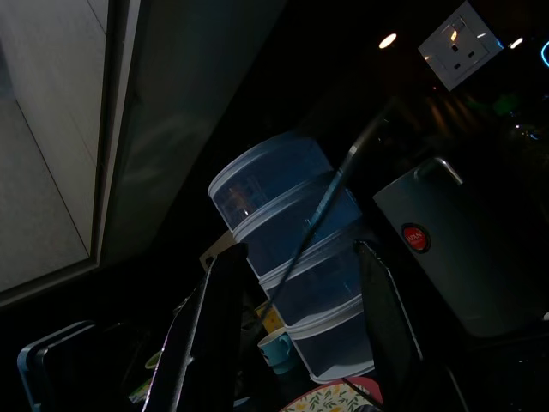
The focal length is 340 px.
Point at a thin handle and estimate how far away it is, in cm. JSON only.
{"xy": [424, 169], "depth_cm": 43.5}
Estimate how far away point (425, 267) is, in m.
0.487
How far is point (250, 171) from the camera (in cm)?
59.4
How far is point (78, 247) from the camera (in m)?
1.362
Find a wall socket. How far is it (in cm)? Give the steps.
Position in the image: (461, 45)
Edges: (441, 24), (476, 69)
Size in the image = √((476 - 441)² + (69 - 24)²) = 57 px
Real size ≈ 7.9 cm
Depth = focal length · real size / size in the image = 340 · 7.9 / 57 = 47.1 cm
